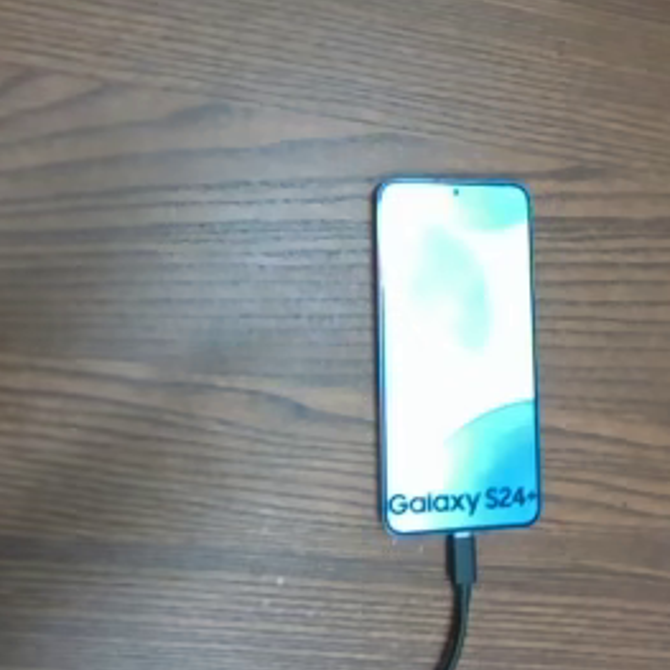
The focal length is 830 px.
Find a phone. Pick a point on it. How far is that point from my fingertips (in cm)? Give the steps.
Where the fingertips would meet: at (314, 529), depth ≈ 9.5 cm
Phone: at (459, 426), depth ≈ 37.1 cm
Ahead = object depth - fingertip depth = 37.1 - 9.5 = 27.6 cm
Right of the fingertips ≈ 6.2 cm
Down from the fingertips ≈ 5.2 cm
Distance = √(ahead² + right² + down²) = √(27.6² + 6.2² + 5.2²) = 28.8 cm
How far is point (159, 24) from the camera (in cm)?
36.8
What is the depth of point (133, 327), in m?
0.351
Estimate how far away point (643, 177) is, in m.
0.416
